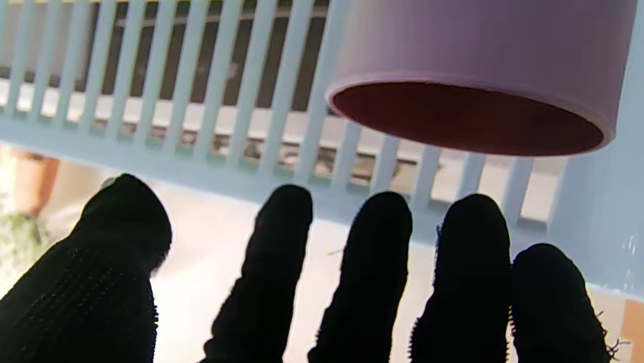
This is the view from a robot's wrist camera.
Estimate the distance that separates the spot at pixel <143, 37> and the spot at pixel <577, 185>. Use cm.
=> ~24.1 cm
Estimate how far from the lens the spot at pixel <68, 354> is. Use cm.
=> ~6.0 cm
Based on this photo, what's the distance between the spot at pixel <214, 185> and the spot at pixel <68, 354>, in cm?
=> ~17.5 cm
